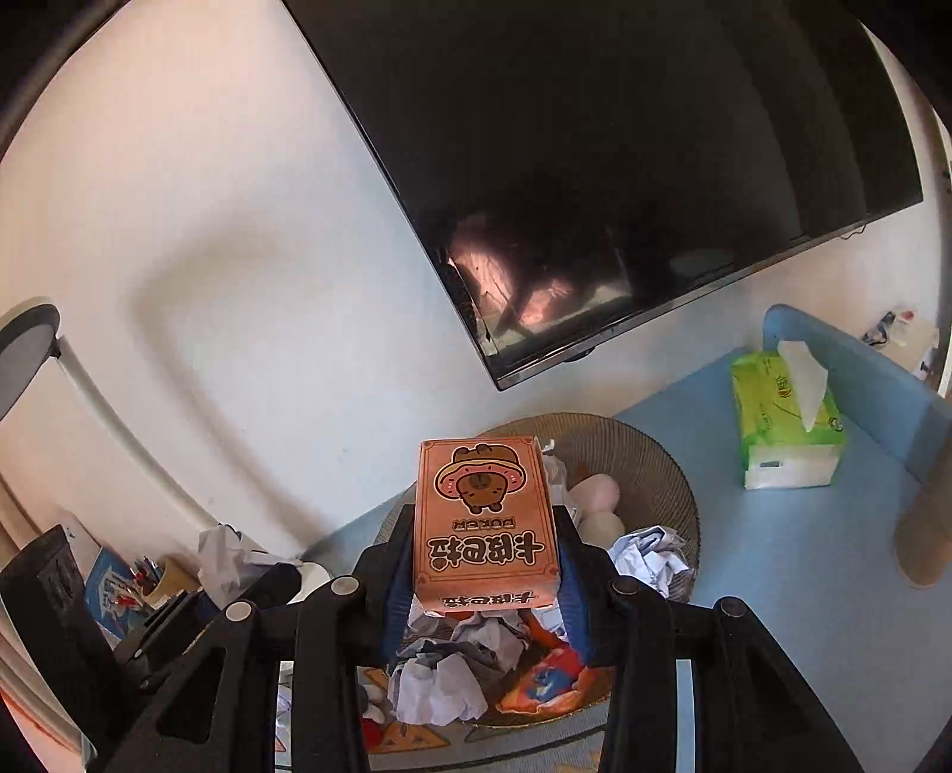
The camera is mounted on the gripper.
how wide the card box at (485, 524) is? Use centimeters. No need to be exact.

4 cm

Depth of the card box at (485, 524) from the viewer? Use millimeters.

97 mm

